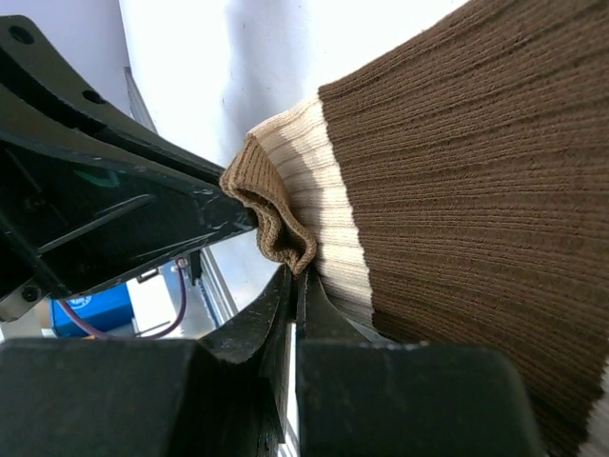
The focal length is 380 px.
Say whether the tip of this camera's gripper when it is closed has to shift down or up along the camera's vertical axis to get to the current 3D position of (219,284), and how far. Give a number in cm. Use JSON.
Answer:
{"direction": "down", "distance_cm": 3.2}

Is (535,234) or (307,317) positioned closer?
(535,234)

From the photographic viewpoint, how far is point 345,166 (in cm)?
10.8

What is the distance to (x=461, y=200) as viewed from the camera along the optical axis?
0.08 m

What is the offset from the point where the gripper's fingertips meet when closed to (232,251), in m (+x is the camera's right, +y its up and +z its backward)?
(-0.051, 0.001, -0.116)

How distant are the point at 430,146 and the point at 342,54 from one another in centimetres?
4.1

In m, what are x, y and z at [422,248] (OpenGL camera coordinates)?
(0.026, -0.005, -0.090)

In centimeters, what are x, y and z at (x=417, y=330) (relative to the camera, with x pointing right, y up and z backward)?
(2.8, -2.8, -10.0)

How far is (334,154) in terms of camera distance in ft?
0.36

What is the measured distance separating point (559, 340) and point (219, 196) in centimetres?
10.2

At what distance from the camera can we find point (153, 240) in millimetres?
140

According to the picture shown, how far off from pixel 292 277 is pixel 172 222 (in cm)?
4.8

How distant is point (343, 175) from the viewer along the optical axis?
10.9 centimetres

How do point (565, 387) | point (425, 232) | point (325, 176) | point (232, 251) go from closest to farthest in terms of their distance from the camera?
point (565, 387)
point (425, 232)
point (325, 176)
point (232, 251)

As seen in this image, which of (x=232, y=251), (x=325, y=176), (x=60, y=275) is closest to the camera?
(x=325, y=176)

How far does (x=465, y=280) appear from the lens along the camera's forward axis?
0.08m

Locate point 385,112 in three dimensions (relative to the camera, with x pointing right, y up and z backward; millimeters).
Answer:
(17, 27, -88)

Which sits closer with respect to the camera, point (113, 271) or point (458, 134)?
point (458, 134)

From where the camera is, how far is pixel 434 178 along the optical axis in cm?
8.1

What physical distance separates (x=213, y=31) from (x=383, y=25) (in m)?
0.13

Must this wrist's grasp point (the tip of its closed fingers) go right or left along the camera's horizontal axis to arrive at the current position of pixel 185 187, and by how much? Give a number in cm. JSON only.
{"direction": "left", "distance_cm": 3.7}

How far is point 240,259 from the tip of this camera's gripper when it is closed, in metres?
0.11

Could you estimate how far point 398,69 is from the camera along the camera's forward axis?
0.272ft

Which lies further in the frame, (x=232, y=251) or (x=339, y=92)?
(x=232, y=251)

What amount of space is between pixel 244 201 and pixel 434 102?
0.07 meters

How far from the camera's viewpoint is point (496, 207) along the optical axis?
0.226 feet

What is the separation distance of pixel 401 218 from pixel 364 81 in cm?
3.5
